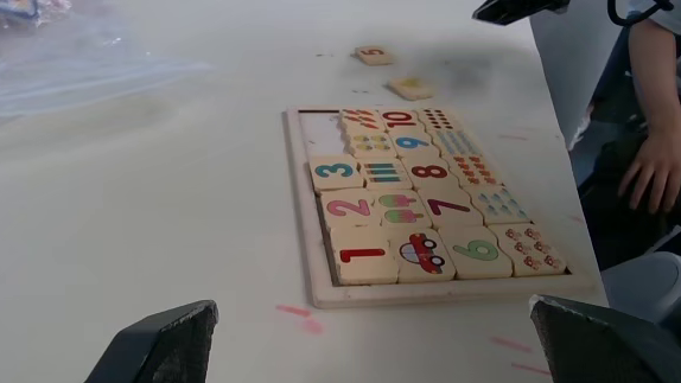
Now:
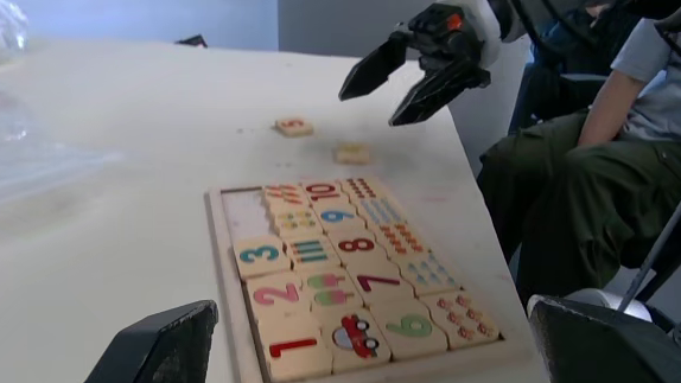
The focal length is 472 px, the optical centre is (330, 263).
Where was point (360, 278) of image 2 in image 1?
[430, 201]
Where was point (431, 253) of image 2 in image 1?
[503, 186]
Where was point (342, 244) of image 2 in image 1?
[415, 170]
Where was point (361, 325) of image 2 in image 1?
[428, 243]
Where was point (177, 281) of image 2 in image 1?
[255, 187]
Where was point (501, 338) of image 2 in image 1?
[567, 272]
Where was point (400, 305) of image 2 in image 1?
[468, 230]
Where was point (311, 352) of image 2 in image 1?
[379, 261]
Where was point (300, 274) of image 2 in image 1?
[373, 192]
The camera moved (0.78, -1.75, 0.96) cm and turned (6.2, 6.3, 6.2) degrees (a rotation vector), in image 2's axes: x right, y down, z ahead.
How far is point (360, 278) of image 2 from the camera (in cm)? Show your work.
In image 1: (430, 201)
Lens distortion: small
Without the rotation = (430, 201) rotated by (-6.2, -6.3, -6.2) degrees = (372, 246)
Shift in y = 246 - 278 = -32 px
Pixels from centre = 246 - 263 = -17 px
Depth = (focal length * move down - pixels from centre * move ahead) / shift = (472 * (-1.75) - (-17) * 0.96) / (-32) = (-826 - (-16.32)) / (-32) = -809.68 / (-32) = 25.3 cm
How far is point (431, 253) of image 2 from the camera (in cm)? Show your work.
In image 1: (503, 186)
Lens distortion: small
Without the rotation = (503, 186) rotated by (-6.2, -6.3, -6.2) degrees = (438, 225)
Shift in y = 225 - 253 = -28 px
Pixels from centre = 225 - 263 = -38 px
Depth = (focal length * move down - pixels from centre * move ahead) / shift = (472 * (-1.75) - (-38) * 0.96) / (-28) = (-826 - (-36.48)) / (-28) = -789.52 / (-28) = 28.2 cm
